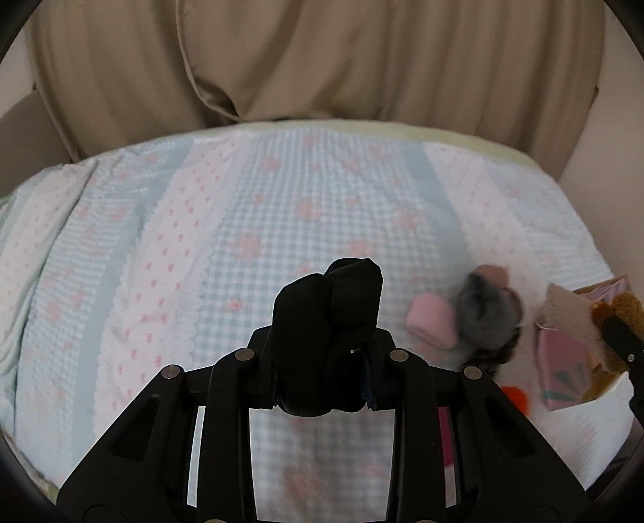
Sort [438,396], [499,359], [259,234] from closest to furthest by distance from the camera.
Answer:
[438,396]
[499,359]
[259,234]

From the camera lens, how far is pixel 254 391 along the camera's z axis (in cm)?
6.6

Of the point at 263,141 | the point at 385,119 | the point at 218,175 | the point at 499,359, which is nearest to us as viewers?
the point at 499,359

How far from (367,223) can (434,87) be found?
0.508 m

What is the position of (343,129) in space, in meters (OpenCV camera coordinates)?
(0.055, -0.298, 0.550)

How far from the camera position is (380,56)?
0.457 metres

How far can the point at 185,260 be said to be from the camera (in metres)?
0.308

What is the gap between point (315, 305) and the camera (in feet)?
0.277

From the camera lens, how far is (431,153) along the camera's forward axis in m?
0.504

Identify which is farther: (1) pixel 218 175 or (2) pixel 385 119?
(2) pixel 385 119

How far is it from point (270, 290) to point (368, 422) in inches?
7.20

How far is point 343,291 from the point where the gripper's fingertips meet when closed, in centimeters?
4.5

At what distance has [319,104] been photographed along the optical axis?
543 millimetres

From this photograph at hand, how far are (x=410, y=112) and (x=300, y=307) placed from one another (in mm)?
705

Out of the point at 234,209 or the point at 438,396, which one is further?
the point at 234,209

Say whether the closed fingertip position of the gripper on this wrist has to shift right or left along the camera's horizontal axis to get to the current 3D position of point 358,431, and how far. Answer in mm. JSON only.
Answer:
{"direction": "right", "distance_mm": 37}

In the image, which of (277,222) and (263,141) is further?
(263,141)

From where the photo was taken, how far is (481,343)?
0.229 m

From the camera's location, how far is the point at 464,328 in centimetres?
24.7

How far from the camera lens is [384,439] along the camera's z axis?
18.5 cm

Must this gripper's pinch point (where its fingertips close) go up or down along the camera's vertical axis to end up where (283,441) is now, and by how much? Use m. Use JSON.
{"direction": "down", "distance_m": 0.145}

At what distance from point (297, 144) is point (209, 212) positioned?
244mm

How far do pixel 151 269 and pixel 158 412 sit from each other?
0.317 m

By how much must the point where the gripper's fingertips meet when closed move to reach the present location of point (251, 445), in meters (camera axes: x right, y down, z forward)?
(-0.066, 0.151, 0.047)

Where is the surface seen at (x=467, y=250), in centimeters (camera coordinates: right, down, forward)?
(22.4, -0.3, 33.1)

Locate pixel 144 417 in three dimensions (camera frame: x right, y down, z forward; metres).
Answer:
(-0.051, 0.048, 0.046)

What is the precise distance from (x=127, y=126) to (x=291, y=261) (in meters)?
0.643
